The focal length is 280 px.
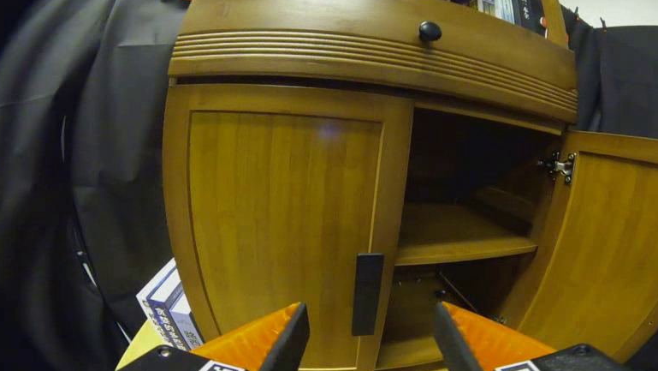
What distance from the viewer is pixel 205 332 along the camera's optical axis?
13.29 inches

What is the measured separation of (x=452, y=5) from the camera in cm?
23.5

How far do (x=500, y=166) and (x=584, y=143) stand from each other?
0.685 ft

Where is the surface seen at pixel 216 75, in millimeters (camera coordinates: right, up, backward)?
(-125, 130, -255)

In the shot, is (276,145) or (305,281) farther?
(305,281)

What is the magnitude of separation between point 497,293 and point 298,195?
471mm

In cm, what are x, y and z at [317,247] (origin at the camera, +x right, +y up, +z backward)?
(-1.4, -8.1, -31.1)

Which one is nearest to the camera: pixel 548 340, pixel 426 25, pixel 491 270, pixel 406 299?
pixel 426 25

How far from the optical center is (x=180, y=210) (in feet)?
0.931

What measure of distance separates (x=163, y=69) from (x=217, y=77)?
1.418ft

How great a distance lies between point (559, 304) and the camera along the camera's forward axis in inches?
10.64

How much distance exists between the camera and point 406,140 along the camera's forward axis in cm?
28.0

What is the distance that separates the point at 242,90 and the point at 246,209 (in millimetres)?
143

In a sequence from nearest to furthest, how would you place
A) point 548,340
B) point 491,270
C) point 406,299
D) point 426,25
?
point 426,25, point 548,340, point 491,270, point 406,299

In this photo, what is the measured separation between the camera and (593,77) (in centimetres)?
62.8

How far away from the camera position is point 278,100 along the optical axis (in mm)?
260

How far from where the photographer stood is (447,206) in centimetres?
56.8

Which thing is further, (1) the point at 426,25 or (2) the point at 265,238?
(2) the point at 265,238

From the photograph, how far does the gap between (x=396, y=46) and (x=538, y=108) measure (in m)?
0.204

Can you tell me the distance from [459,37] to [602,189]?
288 mm

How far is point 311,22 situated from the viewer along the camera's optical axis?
0.774 feet

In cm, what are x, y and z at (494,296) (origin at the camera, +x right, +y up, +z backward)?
(33.6, -27.3, -45.6)
